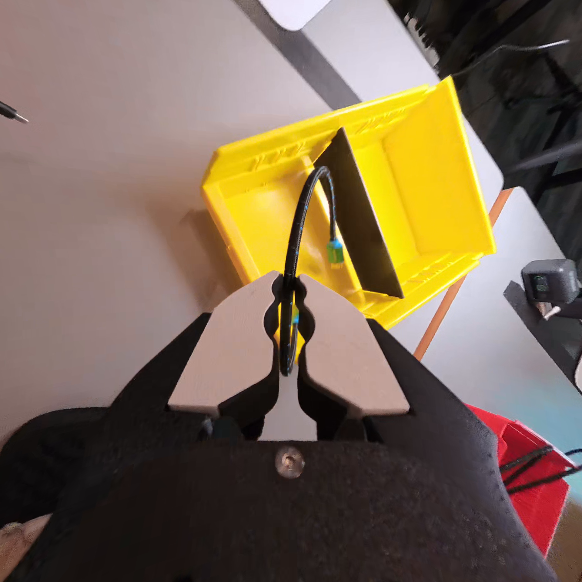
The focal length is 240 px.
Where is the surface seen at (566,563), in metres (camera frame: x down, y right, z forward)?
(0.696, 0.705, 0.624)

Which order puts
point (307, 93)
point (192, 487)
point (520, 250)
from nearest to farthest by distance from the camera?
point (192, 487) < point (307, 93) < point (520, 250)

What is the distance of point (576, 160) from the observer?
6.066 ft

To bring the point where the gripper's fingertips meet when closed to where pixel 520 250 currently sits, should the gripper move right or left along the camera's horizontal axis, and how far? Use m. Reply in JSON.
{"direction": "right", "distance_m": 0.451}

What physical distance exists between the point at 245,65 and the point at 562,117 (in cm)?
228.3

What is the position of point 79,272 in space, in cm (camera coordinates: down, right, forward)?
(-1.9, -21.0, 24.2)

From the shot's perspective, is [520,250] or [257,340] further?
[520,250]

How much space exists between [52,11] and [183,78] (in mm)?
114

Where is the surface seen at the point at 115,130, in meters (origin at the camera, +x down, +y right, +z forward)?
(-0.162, -0.178, 0.247)

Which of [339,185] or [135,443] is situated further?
[339,185]

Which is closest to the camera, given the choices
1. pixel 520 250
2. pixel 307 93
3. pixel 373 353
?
pixel 373 353

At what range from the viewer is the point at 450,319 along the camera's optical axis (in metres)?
0.42

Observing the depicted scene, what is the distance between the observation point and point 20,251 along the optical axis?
226 millimetres

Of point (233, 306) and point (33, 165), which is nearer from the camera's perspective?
point (233, 306)

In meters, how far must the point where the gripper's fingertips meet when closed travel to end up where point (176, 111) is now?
0.26

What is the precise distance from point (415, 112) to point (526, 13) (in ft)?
5.55

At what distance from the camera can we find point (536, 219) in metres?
0.49

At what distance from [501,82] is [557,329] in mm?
1814

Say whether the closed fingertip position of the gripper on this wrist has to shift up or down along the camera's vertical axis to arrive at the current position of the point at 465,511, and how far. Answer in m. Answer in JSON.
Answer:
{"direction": "down", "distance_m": 0.048}

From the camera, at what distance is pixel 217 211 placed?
237mm

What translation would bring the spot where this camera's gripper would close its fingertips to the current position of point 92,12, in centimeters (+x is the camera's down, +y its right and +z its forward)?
(-26.1, -19.1, 9.2)

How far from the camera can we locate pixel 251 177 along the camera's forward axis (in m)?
0.26

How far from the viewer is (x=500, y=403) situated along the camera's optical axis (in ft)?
1.59

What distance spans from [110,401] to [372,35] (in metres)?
0.58

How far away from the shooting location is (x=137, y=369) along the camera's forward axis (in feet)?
0.87

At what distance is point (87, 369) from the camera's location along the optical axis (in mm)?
248

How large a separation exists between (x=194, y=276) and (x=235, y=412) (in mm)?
240
